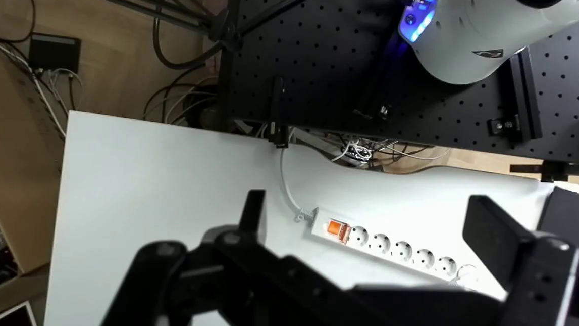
What is the distance between the camera and the perforated black base plate at (x=315, y=76)?
about 58.6 centimetres
Ranking the strip at (x=381, y=250) and the spot at pixel (x=576, y=308) by distance from the camera, which comes out farther?
the strip at (x=381, y=250)
Quick one: depth of the spot at pixel (x=446, y=276)?
about 67.3 centimetres
What's the depth to the spot at pixel (x=138, y=100)?
about 147.6 centimetres
